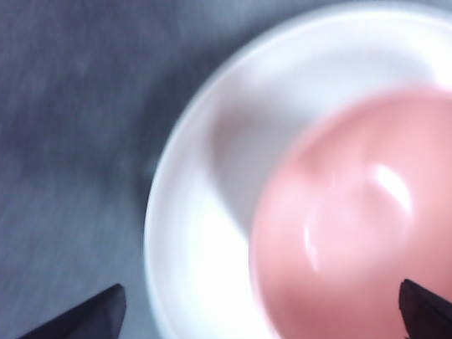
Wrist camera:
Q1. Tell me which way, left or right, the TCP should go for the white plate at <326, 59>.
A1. right

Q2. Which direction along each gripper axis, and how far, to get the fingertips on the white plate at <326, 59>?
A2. Right by 0.025 meters, then up by 0.071 meters, then forward by 0.068 meters.

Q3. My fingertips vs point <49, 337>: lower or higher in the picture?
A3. Higher.

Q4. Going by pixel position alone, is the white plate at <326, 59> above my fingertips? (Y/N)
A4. Y.

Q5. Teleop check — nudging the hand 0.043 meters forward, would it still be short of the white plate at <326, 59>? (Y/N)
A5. Y.

